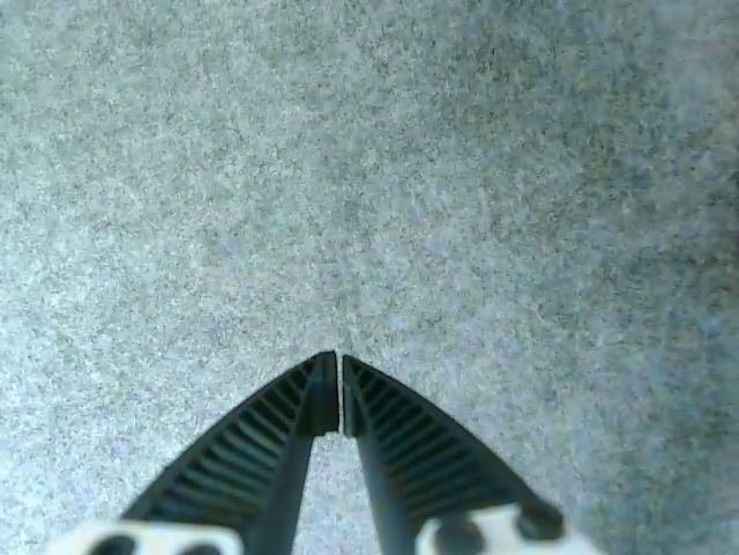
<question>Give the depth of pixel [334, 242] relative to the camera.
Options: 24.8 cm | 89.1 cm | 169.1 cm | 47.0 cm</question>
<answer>24.8 cm</answer>
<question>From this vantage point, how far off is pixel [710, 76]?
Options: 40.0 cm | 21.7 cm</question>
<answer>21.7 cm</answer>
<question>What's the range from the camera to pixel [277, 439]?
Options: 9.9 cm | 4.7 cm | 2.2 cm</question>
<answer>9.9 cm</answer>
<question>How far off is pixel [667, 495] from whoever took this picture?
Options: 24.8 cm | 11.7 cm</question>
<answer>24.8 cm</answer>
